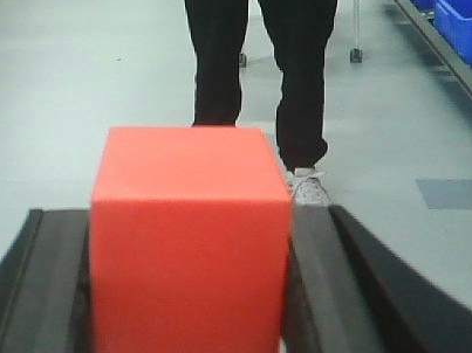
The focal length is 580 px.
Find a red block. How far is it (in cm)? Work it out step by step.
Position in the image: (189, 223)
Edges: (90, 244), (287, 244)
Span in the image = 287 - 90 = 197 px
Real span ≈ 3.4 cm
Distance from the camera = focal length × real span / span in the image = 580 × 3.4 / 197 = 10.0 cm
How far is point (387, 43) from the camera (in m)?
2.463
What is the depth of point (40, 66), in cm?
250.8
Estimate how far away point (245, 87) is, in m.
2.222
